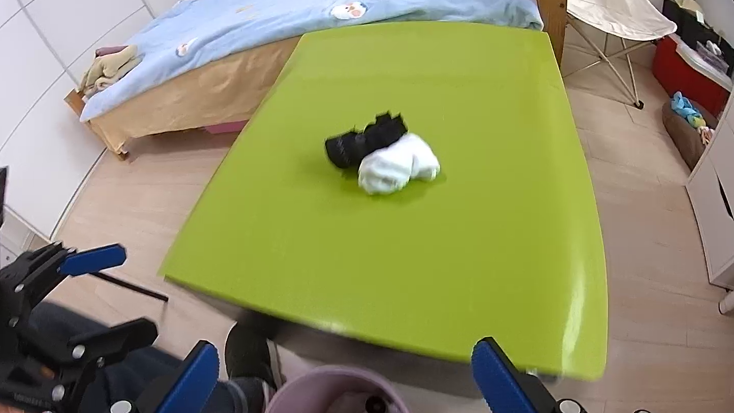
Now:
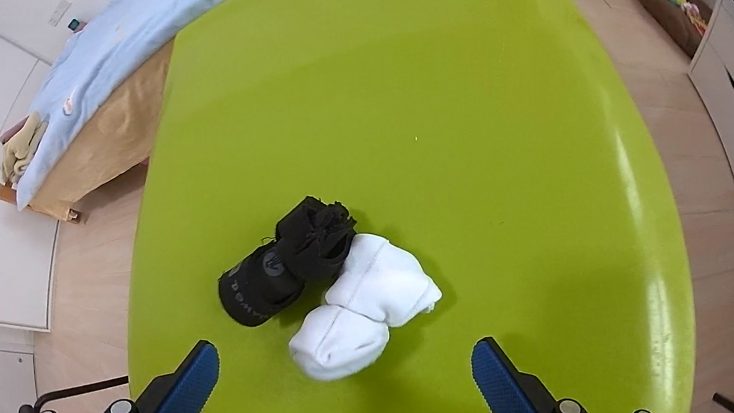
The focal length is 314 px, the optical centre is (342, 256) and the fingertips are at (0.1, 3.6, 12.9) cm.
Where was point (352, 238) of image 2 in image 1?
[401, 134]
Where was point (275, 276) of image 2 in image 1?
[360, 144]
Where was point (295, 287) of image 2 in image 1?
[365, 153]
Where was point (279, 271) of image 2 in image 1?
[363, 141]
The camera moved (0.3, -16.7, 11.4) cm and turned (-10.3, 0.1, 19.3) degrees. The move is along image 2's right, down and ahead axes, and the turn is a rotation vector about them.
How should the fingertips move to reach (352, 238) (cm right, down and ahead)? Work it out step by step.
Same point in image 1: (401, 134)
Lens distortion: too large to triangulate
Depth ≈ 13.6 cm
Right of the camera = (x - centre x) * depth / focal length = (352 - 342) * 13.6 / 314 = 0.4 cm
Down from the camera = (y - centre y) * depth / focal length = (238 - 256) * 13.6 / 314 = -0.8 cm
Offset = (right, down, depth) - fingertips = (0.4, -0.8, 13.6) - (0.1, 3.6, 12.9) = (0.3, -4.4, 0.7) cm
Between the fingers? no
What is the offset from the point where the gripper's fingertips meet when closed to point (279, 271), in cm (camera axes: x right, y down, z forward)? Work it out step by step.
Same point in image 1: (363, 141)
Lens distortion: small
Corrected for the turn = (363, 141) rotated by (10.3, -0.1, -19.3) degrees = (312, 72)
Parallax in y = 72 - 271 = -199 px
Pixels from centre = 72 - 256 = -184 px
Depth = (focal length * move down - pixels from centre * move ahead) / parallax = (314 * (-16.7) - (-184) * 11.4) / (-199) = (-5243.8 - (-2097.6)) / (-199) = -3146.2 / (-199) = 15.8 cm
Right of the camera = (x - centre x) * depth / focal length = (279 - 342) * 15.8 / 314 = -3.2 cm
Down from the camera = (y - centre y) * depth / focal length = (271 - 256) * 15.8 / 314 = 0.8 cm
Offset = (right, down, depth) - fingertips = (-3.2, 0.8, 15.8) - (0.1, 3.6, 12.9) = (-3.3, -2.8, 2.9) cm
Between the fingers? no
